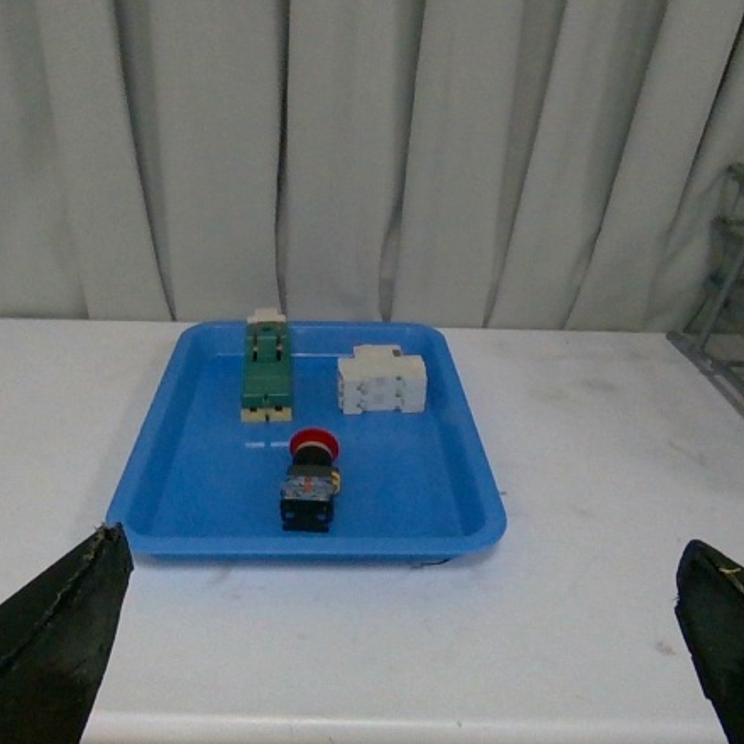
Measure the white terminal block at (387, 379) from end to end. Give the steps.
True size ≈ 7.8 cm
Endpoints: (339, 379), (426, 379)
Apparent size = 426 − 339 = 87 px
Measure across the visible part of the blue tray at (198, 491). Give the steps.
True size ≈ 25.8 cm
Endpoints: (139, 437), (479, 444)
Apparent size = √((479 − 139)² + (444 − 437)²) = 340 px
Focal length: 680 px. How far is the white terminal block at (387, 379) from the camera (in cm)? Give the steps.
Depth = focal length × true size / apparent size = 680 × 7.8 / 87 = 61.0 cm
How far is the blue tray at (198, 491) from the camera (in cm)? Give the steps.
Depth = focal length × true size / apparent size = 680 × 25.8 / 340 = 51.6 cm
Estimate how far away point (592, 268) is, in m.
0.68
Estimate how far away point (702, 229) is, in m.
0.66
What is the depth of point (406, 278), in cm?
68.0
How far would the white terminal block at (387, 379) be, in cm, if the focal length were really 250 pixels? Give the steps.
Depth = focal length × true size / apparent size = 250 × 7.8 / 87 = 22.4 cm
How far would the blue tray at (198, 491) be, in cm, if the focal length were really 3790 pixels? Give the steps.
Depth = focal length × true size / apparent size = 3790 × 25.8 / 340 = 287.6 cm
